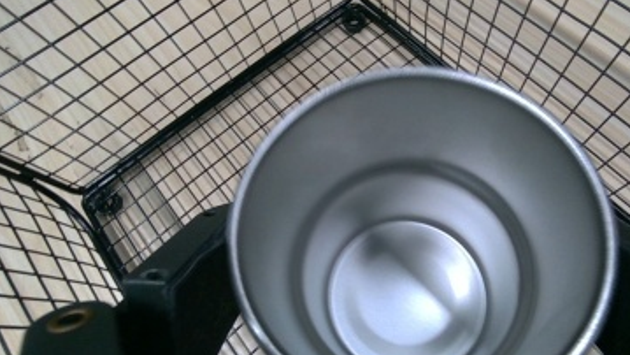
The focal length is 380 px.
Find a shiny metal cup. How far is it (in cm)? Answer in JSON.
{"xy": [423, 234], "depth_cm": 10.9}
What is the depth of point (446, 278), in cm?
10.7
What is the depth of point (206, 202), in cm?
20.6
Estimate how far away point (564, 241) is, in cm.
7.9
